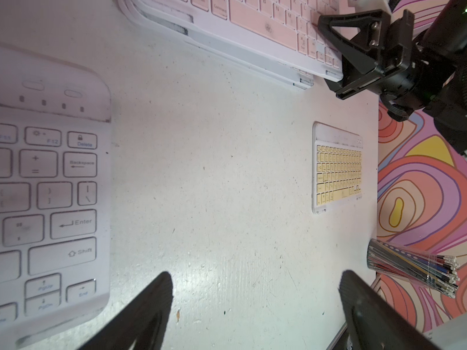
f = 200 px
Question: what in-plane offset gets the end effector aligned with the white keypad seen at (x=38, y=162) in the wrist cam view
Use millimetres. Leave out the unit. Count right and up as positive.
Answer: [-125, 42]

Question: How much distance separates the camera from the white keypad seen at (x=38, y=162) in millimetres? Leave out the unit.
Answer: 112

